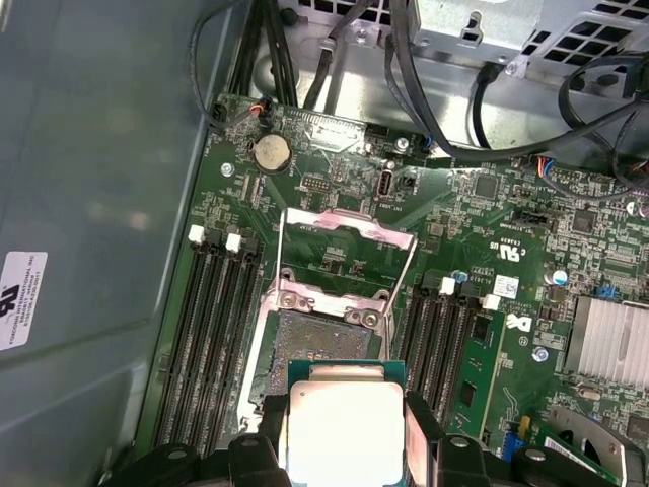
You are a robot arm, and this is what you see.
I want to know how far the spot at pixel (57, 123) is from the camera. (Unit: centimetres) approx. 10.8 cm
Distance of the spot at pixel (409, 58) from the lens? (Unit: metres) approx. 0.168 m
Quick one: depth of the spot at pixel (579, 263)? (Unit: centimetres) approx. 22.5 cm
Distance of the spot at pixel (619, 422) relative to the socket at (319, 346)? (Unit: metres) approx. 0.171 m
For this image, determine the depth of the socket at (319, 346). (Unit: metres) approx. 0.223 m
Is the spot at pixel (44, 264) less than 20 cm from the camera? yes
